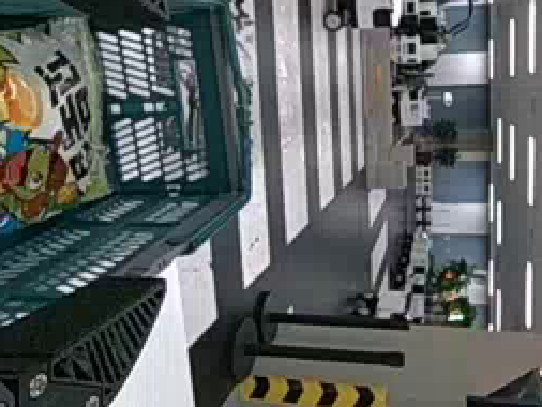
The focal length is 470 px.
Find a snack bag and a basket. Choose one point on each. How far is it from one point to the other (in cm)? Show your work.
Snack bag: at (26, 146), depth ≈ 33.1 cm
Basket: at (176, 136), depth ≈ 46.5 cm
Gap across the image ≈ 6.3 cm
Depth gap = 46.5 - 33.1 = 13.4 cm
Distance = √(gap across the image² + depth gap²) = √(6.3² + 13.4²) = 14.8 cm
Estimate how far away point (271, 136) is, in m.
3.020
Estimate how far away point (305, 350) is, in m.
2.418
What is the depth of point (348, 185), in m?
5.375
